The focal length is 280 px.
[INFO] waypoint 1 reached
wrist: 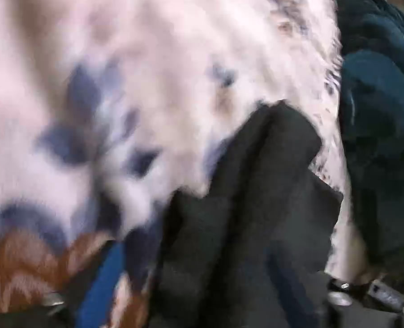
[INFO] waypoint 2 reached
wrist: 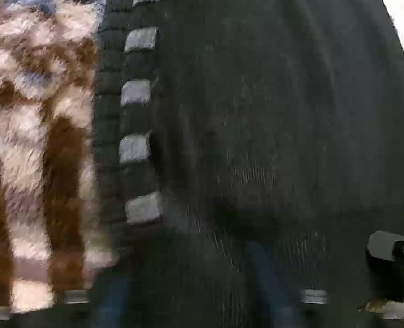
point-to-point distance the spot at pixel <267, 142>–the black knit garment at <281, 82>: 3cm
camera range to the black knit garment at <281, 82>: 12cm
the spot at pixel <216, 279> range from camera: 10cm
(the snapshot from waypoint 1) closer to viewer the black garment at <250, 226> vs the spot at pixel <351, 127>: The black garment at <250, 226>
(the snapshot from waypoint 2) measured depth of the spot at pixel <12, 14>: 8cm
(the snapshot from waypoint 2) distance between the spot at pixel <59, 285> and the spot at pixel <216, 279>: 6cm
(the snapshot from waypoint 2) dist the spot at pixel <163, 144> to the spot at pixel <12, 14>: 8cm
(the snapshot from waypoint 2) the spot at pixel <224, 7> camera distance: 11cm
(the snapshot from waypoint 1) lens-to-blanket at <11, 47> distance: 10cm
